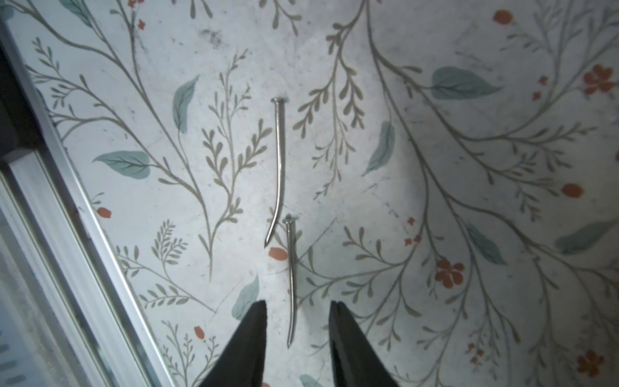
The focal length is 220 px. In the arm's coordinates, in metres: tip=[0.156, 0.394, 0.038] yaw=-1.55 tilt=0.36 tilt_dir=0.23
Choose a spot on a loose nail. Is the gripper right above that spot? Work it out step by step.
Loose nail: pixel (292, 284)
Spot straight below the gripper: (305, 280)
Offset right in the image ≈ -0.007 m
Offset up in the image ≈ -0.002 m
Image right, in the arm's axes = (cos(yaw), sin(yaw)) = (cos(-1.55), sin(-1.55)) = (0.021, -1.000)
Image up, in the arm's axes = (-sin(yaw), cos(yaw)) = (1.000, 0.021)
Move = offset right × image right + offset up × image up = -0.007 × (0.021, -1.000) + (-0.002) × (1.000, 0.021) = (-0.002, 0.007) m
New position = tip + move = (0.156, 0.394) + (-0.002, 0.007) = (0.154, 0.401) m
Length of the move = √((-0.002)² + 0.007²) = 0.007 m
Lined up (within 0.02 m)? 0.007 < 0.02, so yes
